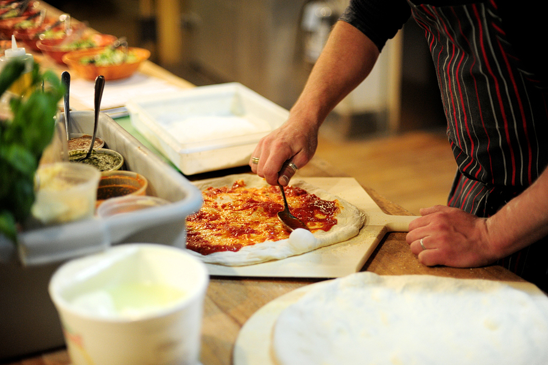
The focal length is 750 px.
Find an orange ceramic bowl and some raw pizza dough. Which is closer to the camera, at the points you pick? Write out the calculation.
Orange ceramic bowl: at (104, 69), depth ≈ 176.5 cm
Raw pizza dough: at (295, 238), depth ≈ 108.3 cm
Depths: 108.3 < 176.5
Closer: raw pizza dough
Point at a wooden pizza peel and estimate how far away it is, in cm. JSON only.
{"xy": [335, 252], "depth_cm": 109.7}
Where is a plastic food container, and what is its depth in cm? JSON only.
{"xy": [206, 125], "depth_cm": 145.5}
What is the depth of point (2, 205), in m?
0.84
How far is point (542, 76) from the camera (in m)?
1.07
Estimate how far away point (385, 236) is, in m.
1.14
